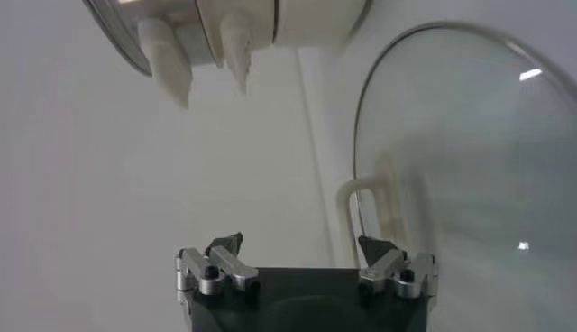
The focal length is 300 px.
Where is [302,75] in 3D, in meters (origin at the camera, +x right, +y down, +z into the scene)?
(0.027, -0.186, 0.581)

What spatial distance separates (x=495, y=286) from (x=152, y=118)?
0.564m

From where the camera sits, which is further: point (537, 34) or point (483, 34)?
point (483, 34)

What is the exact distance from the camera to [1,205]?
539 millimetres

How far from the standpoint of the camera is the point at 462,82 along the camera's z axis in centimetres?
19.9

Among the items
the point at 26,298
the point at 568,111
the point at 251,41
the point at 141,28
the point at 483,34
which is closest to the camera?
the point at 568,111

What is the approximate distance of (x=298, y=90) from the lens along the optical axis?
57.9 cm

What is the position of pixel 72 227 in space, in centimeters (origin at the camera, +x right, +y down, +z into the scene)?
(-40.1, 10.5, 54.7)

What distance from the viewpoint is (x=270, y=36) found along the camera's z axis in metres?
0.261

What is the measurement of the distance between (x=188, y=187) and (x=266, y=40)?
374 millimetres

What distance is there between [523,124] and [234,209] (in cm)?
47.8

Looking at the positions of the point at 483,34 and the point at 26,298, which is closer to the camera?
the point at 483,34

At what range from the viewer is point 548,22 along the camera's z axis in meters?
0.140

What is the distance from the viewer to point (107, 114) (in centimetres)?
55.4

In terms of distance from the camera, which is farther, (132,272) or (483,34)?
(132,272)

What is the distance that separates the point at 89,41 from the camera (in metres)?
0.552

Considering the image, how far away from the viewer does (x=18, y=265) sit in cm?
54.0

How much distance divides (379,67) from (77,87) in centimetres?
54.7

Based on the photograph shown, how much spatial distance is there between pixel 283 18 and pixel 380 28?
4.30 inches

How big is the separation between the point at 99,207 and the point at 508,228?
61.4cm

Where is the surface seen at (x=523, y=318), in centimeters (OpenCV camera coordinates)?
(14.7, 9.2, 18.5)

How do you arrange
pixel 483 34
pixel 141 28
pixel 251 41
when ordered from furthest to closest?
pixel 251 41 > pixel 141 28 > pixel 483 34

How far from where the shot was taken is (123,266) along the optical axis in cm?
55.3
